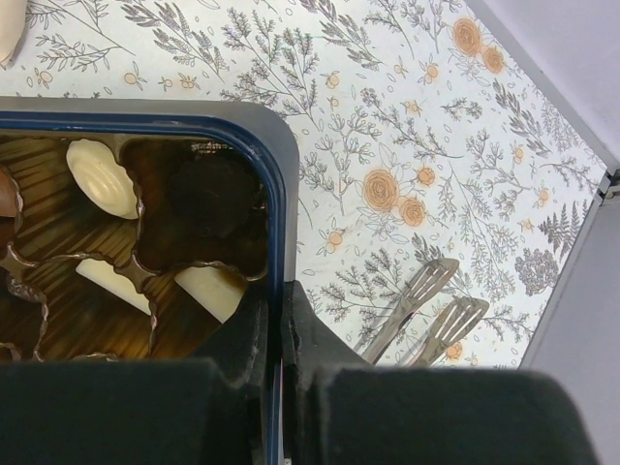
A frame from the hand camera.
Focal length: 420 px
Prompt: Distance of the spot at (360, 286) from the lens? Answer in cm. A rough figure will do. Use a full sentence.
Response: Measured from the camera, the spot at (360, 286) is 38 centimeters away.

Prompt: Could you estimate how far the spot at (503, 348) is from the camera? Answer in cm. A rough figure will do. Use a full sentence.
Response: The z-distance from the camera to the spot at (503, 348) is 45 centimeters.

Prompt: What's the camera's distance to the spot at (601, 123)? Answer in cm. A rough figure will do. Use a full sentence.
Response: Relative to the camera, the spot at (601, 123) sits at a depth of 54 centimeters.

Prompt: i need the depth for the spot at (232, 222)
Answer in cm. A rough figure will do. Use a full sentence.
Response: The estimated depth of the spot at (232, 222) from the camera is 15 centimeters.

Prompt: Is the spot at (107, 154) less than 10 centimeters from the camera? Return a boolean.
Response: False

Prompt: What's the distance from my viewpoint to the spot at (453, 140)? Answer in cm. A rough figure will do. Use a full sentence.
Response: From the viewpoint of this photo, the spot at (453, 140) is 43 centimeters away.

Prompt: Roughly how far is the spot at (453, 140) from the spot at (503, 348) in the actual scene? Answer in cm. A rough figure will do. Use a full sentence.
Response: The direct distance between the spot at (453, 140) and the spot at (503, 348) works out to 22 centimeters.

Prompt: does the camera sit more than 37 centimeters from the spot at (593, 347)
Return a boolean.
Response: True

